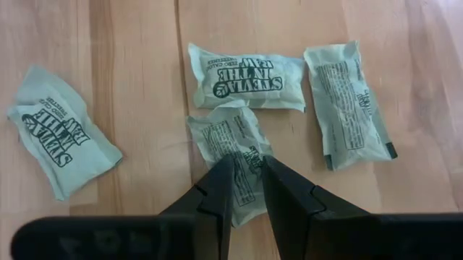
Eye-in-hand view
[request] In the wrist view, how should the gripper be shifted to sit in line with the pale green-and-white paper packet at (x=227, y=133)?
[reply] left: 0.5 inches, then up: 0.6 inches
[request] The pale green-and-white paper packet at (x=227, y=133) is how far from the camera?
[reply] roughly 4.3 inches
